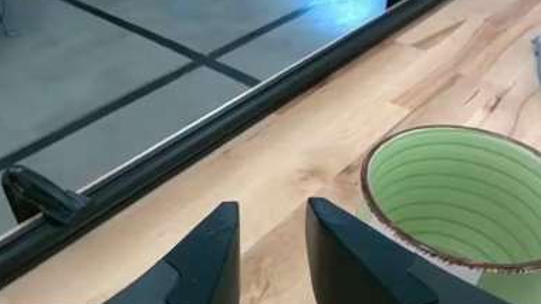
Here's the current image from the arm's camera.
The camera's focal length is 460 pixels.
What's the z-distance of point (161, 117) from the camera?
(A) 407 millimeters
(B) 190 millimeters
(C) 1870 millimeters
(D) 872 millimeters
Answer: C
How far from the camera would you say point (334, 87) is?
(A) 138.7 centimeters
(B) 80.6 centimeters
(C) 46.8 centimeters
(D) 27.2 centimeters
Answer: C
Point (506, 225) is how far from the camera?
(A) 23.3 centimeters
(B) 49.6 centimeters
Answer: A
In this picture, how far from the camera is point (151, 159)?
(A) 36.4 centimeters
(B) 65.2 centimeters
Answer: A
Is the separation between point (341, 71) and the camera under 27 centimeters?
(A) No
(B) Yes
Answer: A
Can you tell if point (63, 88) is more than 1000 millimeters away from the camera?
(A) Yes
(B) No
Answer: A
